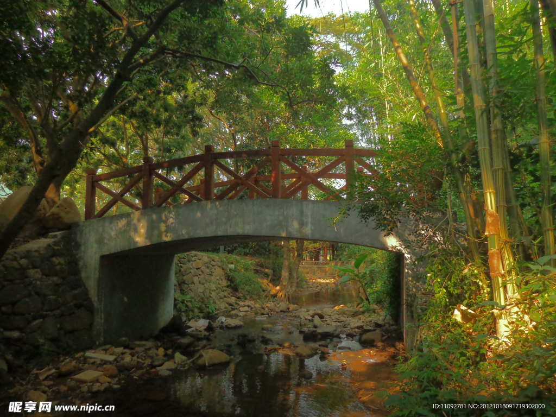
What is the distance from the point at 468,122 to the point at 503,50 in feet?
5.34

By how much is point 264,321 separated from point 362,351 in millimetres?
4170

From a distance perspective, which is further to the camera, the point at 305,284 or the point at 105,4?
the point at 305,284

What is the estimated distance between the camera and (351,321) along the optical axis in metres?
10.1

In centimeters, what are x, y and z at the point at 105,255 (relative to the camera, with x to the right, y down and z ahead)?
(-334, 91, 711)

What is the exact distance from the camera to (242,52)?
711cm

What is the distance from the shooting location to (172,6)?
4.96 meters

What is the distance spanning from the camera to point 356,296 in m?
13.6

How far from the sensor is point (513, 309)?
294cm

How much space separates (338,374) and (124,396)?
10.8ft

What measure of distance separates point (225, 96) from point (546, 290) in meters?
6.79

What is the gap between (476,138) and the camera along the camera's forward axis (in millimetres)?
3561

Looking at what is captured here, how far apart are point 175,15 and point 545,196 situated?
632 cm

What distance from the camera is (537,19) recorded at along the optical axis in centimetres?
296

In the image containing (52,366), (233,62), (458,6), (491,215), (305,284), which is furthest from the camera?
(305,284)

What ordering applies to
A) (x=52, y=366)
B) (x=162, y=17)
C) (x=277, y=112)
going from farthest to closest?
(x=277, y=112)
(x=52, y=366)
(x=162, y=17)

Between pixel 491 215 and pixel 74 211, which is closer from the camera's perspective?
pixel 491 215

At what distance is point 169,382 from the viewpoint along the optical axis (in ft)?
19.2

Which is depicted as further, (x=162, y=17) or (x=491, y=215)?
(x=162, y=17)

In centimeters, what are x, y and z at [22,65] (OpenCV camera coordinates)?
(-323, -181, 465)

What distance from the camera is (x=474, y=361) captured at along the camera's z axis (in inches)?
134

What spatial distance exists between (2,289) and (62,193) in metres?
15.2

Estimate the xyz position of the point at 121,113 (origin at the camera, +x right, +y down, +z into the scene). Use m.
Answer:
(-3.16, -1.92, 7.45)
